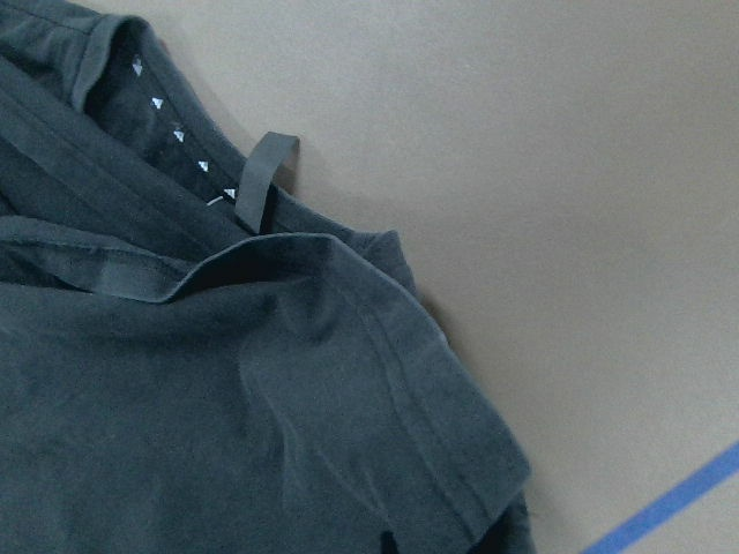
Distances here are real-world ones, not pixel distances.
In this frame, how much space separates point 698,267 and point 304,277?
0.165 meters

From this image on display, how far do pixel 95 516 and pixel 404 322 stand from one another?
161 mm

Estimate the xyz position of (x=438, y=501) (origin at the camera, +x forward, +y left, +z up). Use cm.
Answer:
(17.8, -2.2, -7.5)

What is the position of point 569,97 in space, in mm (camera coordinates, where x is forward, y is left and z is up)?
(232, -86, 77)

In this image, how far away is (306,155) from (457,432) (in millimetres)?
149

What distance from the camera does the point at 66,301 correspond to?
0.224 metres

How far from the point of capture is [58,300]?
0.224 m

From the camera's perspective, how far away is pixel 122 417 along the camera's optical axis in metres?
0.225

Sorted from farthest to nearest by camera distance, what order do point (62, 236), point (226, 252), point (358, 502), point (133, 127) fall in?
point (133, 127) > point (62, 236) > point (226, 252) > point (358, 502)

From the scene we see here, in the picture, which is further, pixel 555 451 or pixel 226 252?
pixel 555 451

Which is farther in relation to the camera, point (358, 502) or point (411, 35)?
point (411, 35)

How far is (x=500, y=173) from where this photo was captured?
240 millimetres

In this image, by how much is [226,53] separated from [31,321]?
0.153m

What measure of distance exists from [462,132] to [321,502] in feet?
0.549

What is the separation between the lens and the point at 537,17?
0.764 ft

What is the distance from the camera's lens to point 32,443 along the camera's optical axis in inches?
9.09

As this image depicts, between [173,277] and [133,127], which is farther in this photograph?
[133,127]

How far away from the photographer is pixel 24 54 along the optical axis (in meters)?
0.278

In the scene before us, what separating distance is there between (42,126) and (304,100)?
12.5 centimetres

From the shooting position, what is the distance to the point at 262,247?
8.45 inches

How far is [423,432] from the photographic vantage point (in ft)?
0.599

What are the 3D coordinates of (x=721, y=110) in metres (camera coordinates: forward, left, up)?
(0.220, -0.145, 0.068)

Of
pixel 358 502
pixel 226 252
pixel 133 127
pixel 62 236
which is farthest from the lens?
pixel 133 127
